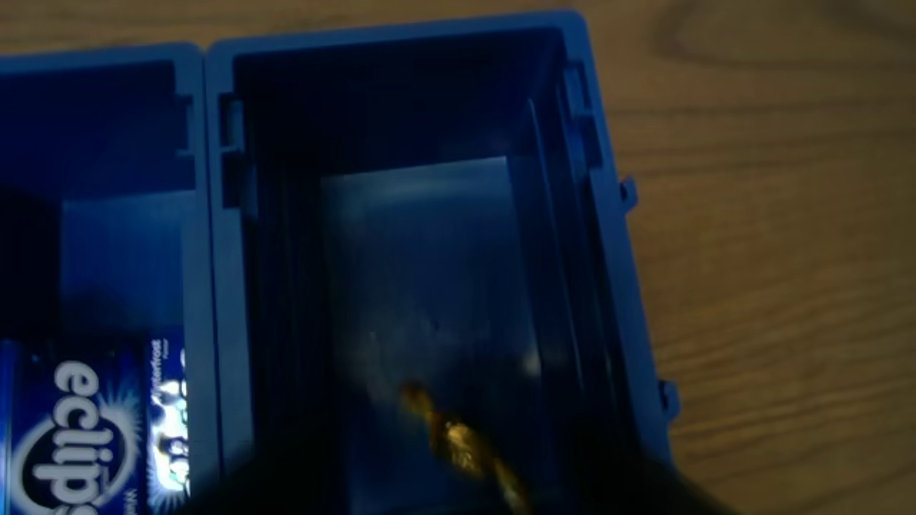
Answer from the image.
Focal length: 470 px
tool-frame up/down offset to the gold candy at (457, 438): 7 centimetres down
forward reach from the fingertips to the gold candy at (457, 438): 5 centimetres
